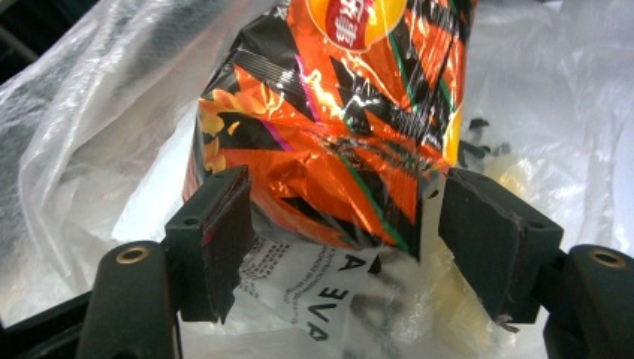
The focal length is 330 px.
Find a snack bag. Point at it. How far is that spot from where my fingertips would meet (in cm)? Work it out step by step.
Where the fingertips would meet: pixel (344, 201), depth ≈ 11.4 cm
Snack bag: pixel (331, 99), depth ≈ 13.4 cm
Ahead = object depth − fingertip depth = 13.4 − 11.4 = 2.0 cm
Right of the fingertips ≈ -0.4 cm
Down from the fingertips ≈ -4.1 cm
Straight-line distance = √(ahead² + right² + down²) = √(2.0² + (-0.4)² + (-4.1)²) = 4.6 cm
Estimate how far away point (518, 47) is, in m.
0.24
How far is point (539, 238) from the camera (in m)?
0.07
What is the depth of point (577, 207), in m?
0.17
